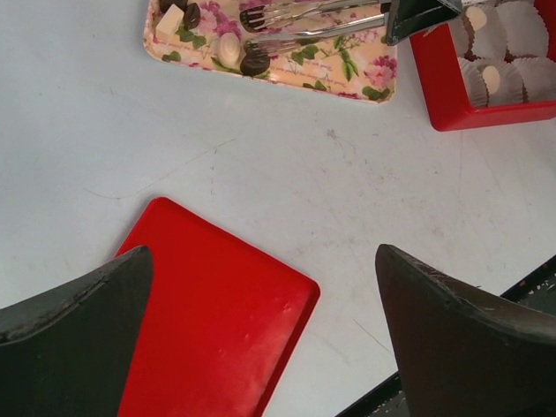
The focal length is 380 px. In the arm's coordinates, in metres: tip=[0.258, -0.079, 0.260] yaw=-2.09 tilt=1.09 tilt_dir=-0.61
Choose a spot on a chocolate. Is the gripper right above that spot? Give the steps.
Chocolate: pixel (192, 15)
Spot straight below the gripper: (222, 269)
Error right in the image ≈ -0.041 m
Error up in the image ≈ 0.282 m
Image right, in the arm's axes = (cos(yaw), sin(yaw)) = (cos(-2.09), sin(-2.09)) = (-0.496, -0.868)
Image up, in the arm's axes = (-sin(yaw), cos(yaw)) = (0.868, -0.496)
Move = error right * image right + error up * image up = -0.041 * (-0.496, -0.868) + 0.282 * (0.868, -0.496) = (0.265, -0.104) m
New position = tip + move = (0.258, -0.079) + (0.265, -0.104) = (0.523, -0.183) m
Length of the move = sqrt(0.265^2 + (-0.104)^2) = 0.285 m
Lined up (within 0.02 m)? 0.285 >= 0.02, so no
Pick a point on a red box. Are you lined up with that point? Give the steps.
Red box: pixel (454, 116)
Spot straight below the gripper: (222, 269)
Error right in the image ≈ 0.265 m
Error up in the image ≈ 0.178 m
Image right, in the arm's axes = (cos(yaw), sin(yaw)) = (cos(-2.09), sin(-2.09)) = (-0.496, -0.868)
Image up, in the arm's axes = (-sin(yaw), cos(yaw)) = (0.868, -0.496)
Move = error right * image right + error up * image up = 0.265 * (-0.496, -0.868) + 0.178 * (0.868, -0.496) = (0.023, -0.318) m
New position = tip + move = (0.258, -0.079) + (0.023, -0.318) = (0.281, -0.397) m
Length of the move = sqrt(0.023^2 + (-0.318)^2) = 0.319 m
Lined up (within 0.02 m)? 0.319 >= 0.02, so no
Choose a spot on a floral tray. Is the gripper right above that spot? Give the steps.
Floral tray: pixel (342, 67)
Spot straight below the gripper: (222, 269)
Error right in the image ≈ 0.141 m
Error up in the image ≈ 0.244 m
Image right, in the arm's axes = (cos(yaw), sin(yaw)) = (cos(-2.09), sin(-2.09)) = (-0.496, -0.868)
Image up, in the arm's axes = (-sin(yaw), cos(yaw)) = (0.868, -0.496)
Move = error right * image right + error up * image up = 0.141 * (-0.496, -0.868) + 0.244 * (0.868, -0.496) = (0.142, -0.243) m
New position = tip + move = (0.258, -0.079) + (0.142, -0.243) = (0.400, -0.322) m
Length of the move = sqrt(0.142^2 + (-0.243)^2) = 0.281 m
Lined up (within 0.02 m)? 0.281 >= 0.02, so no
